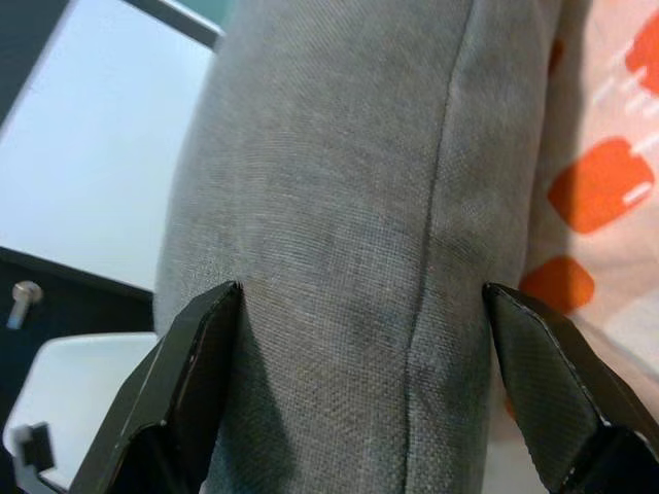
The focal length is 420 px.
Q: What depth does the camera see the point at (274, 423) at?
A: 0.089 metres
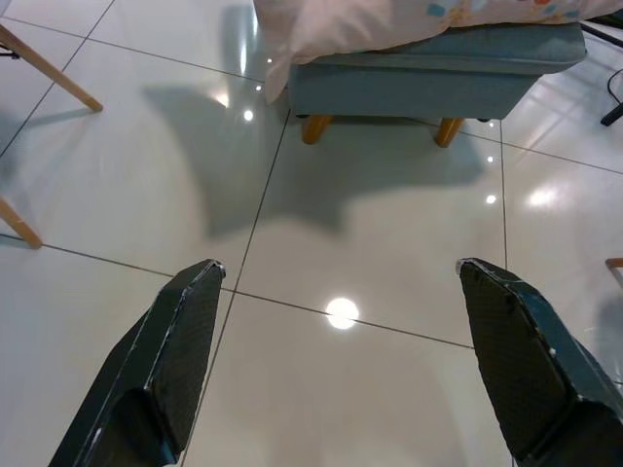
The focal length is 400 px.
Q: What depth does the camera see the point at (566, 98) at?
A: 1.230 metres
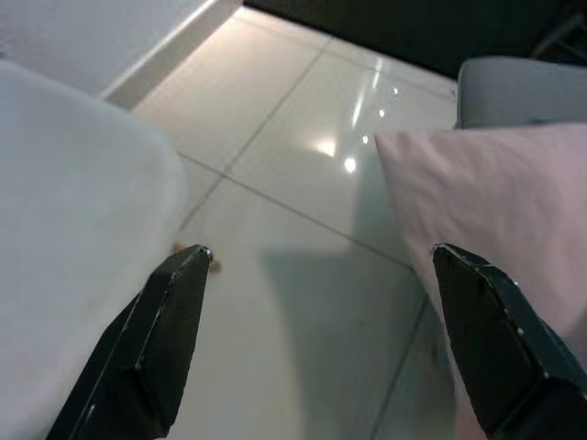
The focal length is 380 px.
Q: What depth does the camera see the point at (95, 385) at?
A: 0.064 metres
